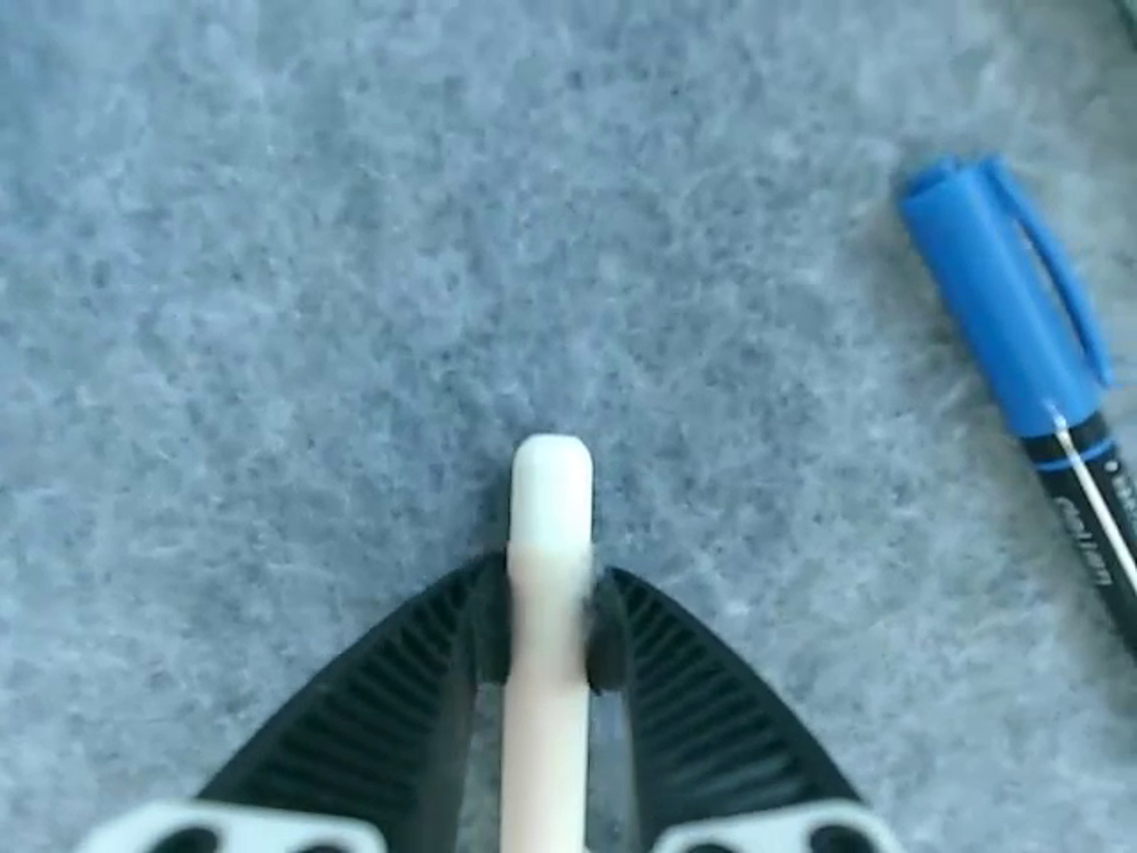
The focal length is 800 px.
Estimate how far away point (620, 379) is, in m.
0.117
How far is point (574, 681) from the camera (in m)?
0.112
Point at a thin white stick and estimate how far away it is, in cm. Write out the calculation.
Location: (548, 489)
Opposite edges: (511, 642), (584, 644)
Size in the image = √((584 - 511)² + (644 - 642)²) = 73 px
Physical size ≈ 1.0 cm
Distance = focal length × physical size / size in the image = 800 × 1.0 / 73 = 11.0 cm
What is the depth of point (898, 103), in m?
0.115
